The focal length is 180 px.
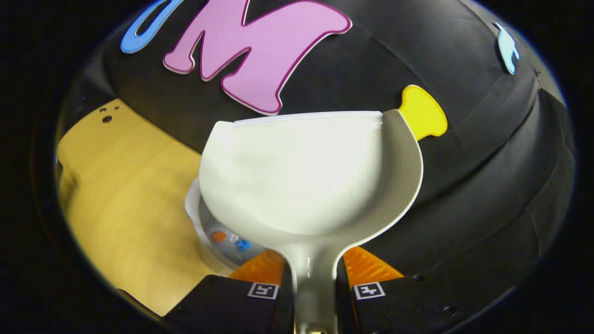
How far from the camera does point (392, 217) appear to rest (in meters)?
0.11

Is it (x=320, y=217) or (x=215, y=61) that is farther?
(x=215, y=61)

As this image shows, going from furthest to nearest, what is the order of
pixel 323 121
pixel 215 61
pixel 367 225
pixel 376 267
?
pixel 215 61 > pixel 323 121 > pixel 367 225 > pixel 376 267

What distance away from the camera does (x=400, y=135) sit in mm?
151

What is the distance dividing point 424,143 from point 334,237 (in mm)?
304

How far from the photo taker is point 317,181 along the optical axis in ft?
0.53

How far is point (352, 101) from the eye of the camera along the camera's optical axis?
0.896ft

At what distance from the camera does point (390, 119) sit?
164 mm

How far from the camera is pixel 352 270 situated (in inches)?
3.32

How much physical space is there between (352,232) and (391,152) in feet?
0.32

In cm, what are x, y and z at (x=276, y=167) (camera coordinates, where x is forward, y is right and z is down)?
(17.1, -2.0, 0.1)

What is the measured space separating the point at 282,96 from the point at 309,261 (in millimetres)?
295

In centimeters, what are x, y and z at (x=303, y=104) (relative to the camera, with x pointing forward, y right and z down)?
(30.5, 1.0, -13.1)

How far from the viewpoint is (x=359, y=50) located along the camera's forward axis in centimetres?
20.1

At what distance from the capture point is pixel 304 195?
6.30 inches

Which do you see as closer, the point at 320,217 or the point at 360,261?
the point at 360,261

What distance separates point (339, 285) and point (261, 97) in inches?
13.18

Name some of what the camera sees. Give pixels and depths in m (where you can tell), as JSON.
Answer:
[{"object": "garbage bin", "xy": [205, 230]}, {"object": "dustpan", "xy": [309, 173], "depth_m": 0.165}]
